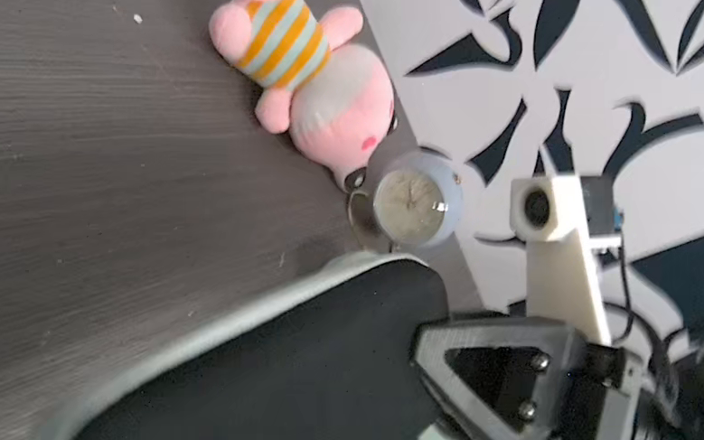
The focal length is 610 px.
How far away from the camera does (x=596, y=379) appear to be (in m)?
0.280

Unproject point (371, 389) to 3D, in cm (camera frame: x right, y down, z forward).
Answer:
(0.8, 6.3, 24.5)

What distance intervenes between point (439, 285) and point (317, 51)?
30.5cm

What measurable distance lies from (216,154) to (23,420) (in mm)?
236

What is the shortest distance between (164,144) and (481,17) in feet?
1.660

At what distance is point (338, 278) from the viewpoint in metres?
0.252

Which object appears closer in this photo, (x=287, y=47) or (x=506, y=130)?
(x=287, y=47)

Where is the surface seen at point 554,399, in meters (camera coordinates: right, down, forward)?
(0.090, 0.074, 0.278)

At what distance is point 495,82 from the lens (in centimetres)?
79.0

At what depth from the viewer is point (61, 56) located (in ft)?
1.295

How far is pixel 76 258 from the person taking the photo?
35.3 centimetres

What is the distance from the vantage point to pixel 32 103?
1.200ft

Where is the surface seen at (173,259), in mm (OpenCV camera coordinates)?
(-121, 24, 408)

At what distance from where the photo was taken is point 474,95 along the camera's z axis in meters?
0.807

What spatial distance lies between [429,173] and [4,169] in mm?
349

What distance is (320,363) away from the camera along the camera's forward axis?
0.746ft

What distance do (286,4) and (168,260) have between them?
0.755 ft

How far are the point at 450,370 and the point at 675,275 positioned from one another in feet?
1.801

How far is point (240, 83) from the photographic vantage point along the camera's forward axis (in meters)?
0.537
